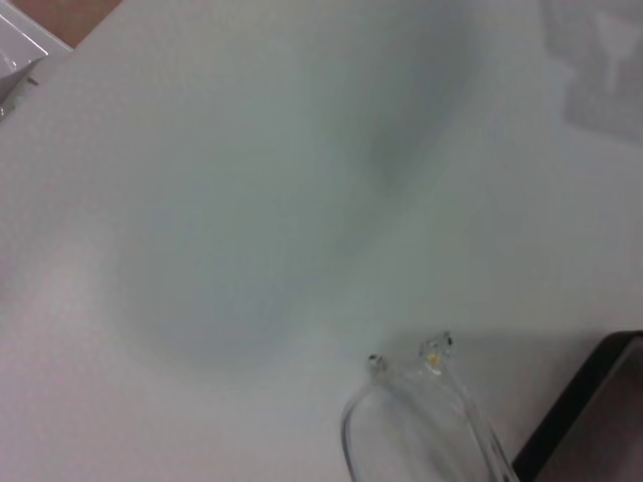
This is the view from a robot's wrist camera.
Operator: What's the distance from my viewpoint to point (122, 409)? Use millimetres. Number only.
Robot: 186
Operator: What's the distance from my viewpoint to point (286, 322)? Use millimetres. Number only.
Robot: 200
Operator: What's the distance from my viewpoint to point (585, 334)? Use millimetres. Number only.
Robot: 225
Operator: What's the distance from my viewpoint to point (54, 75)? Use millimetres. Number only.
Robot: 192
